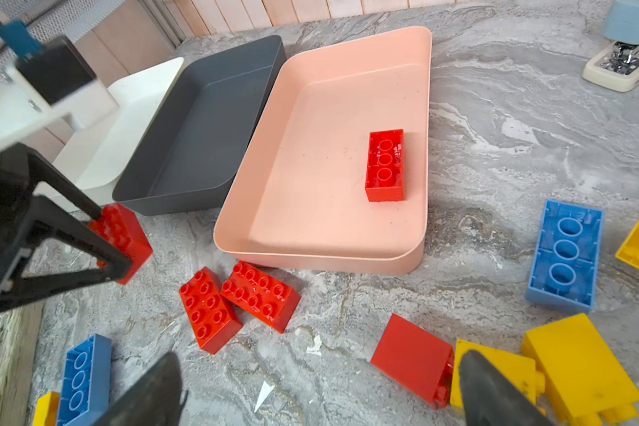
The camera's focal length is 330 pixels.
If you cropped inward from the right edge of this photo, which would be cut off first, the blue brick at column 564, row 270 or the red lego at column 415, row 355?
The blue brick.
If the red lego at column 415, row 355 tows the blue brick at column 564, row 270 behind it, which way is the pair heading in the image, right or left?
Left.
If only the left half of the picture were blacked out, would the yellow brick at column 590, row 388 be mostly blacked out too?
No.
